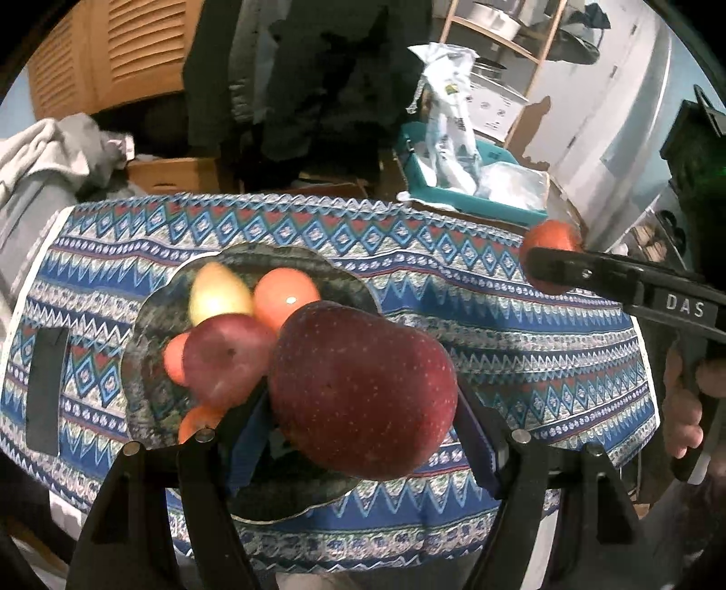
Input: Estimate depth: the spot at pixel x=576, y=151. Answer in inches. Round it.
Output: 48 inches from the camera.
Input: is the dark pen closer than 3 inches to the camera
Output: No dark pen in view, so I can't say.
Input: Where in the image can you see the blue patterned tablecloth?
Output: x=498, y=326
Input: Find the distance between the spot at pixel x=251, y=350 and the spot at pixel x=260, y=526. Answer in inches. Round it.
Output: My estimate is 6 inches.
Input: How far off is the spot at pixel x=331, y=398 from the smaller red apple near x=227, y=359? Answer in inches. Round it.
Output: Somewhere around 4 inches.
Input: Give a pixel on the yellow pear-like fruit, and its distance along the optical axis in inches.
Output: x=218, y=296, 8 inches
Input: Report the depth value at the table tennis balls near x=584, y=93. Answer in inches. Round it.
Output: No table tennis balls in view, so I can't say.
